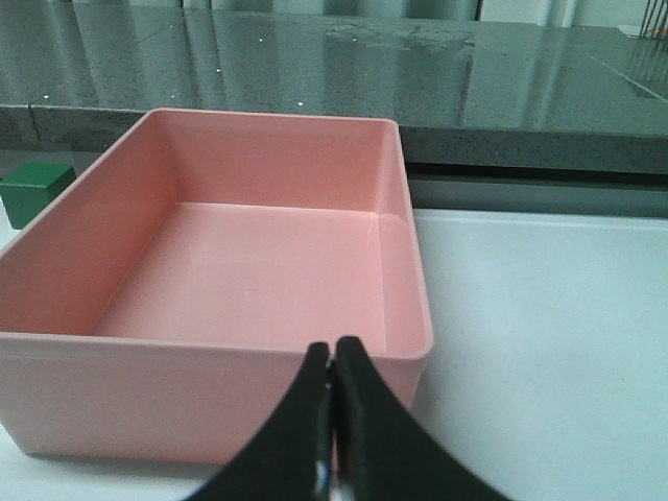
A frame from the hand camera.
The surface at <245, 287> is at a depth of 41.9 cm.
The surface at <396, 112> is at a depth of 52.9 cm.
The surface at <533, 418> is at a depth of 32.3 cm.
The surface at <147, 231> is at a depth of 46.7 cm.
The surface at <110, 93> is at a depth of 55.6 cm.
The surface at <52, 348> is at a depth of 24.2 cm.
